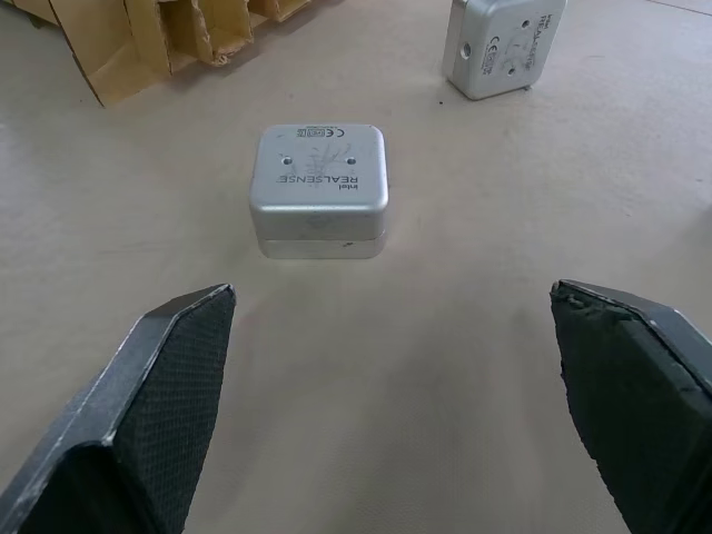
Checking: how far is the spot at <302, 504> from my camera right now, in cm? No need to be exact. 9 cm
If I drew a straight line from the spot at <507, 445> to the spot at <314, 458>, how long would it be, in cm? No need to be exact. 4 cm
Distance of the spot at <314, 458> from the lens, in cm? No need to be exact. 9 cm
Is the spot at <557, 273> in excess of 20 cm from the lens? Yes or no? no
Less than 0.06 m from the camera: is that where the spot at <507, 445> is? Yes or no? no
